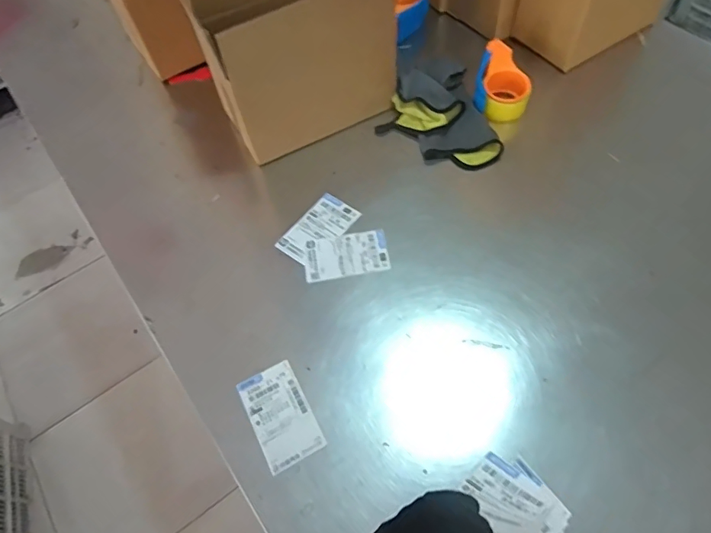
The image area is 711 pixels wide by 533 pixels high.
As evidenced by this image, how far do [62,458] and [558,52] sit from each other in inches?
62.81

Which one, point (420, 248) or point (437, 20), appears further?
point (437, 20)

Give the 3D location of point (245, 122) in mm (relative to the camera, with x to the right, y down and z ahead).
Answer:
(-178, -234, 806)

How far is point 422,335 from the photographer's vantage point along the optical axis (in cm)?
70.9

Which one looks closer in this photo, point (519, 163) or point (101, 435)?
point (519, 163)

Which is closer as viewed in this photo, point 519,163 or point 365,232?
point 365,232

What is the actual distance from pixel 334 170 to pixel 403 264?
0.712ft

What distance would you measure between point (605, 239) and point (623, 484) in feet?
1.160

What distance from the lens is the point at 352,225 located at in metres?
0.806

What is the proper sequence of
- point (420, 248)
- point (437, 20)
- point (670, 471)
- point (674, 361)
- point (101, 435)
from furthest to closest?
point (101, 435)
point (437, 20)
point (420, 248)
point (674, 361)
point (670, 471)

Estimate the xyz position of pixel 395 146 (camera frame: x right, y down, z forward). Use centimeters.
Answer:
(7.2, -21.4, 88.3)

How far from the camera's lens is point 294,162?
2.887 ft

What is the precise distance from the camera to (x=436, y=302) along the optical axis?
0.734 m

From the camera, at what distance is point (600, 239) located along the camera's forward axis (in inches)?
29.97

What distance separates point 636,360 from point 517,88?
491 millimetres

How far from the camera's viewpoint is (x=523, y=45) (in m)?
0.984

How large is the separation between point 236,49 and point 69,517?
1.267 m

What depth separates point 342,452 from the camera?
2.087 feet

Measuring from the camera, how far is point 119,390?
59.22 inches

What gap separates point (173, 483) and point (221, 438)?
0.849 metres

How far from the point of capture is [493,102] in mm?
874

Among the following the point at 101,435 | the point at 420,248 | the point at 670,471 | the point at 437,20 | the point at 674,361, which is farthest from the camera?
the point at 101,435

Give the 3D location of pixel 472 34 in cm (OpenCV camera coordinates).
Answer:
(23.8, -47.1, 99.9)
